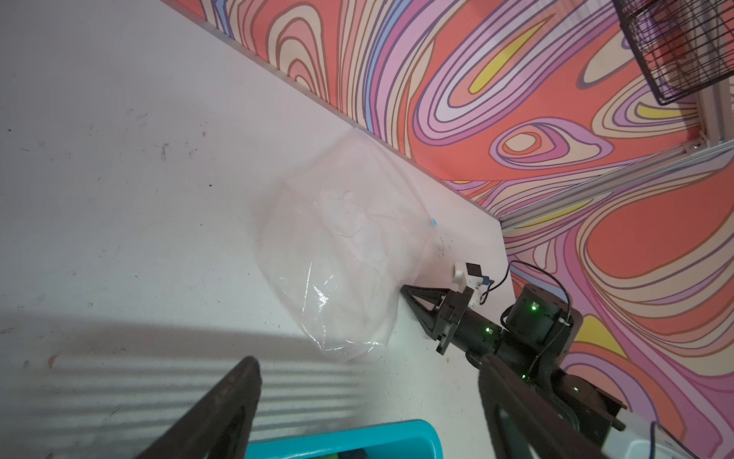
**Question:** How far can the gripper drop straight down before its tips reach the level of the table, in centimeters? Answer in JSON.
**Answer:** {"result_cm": 23.7}

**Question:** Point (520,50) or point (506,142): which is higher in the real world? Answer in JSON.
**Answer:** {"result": "point (520,50)"}

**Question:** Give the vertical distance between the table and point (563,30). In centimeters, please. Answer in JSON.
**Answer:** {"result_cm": 32.4}

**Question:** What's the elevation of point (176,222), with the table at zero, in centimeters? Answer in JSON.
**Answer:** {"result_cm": 0.0}

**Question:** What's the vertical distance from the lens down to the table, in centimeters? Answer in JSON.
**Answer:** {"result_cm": 32.2}

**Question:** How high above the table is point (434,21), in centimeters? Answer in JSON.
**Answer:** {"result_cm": 20.4}

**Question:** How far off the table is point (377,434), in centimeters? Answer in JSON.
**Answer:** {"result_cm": 10.5}

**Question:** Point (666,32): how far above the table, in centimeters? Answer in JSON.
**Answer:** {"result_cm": 42.0}

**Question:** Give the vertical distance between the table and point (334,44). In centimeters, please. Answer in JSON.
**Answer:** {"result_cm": 8.0}

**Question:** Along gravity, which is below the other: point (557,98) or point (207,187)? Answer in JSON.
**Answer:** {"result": "point (207,187)"}

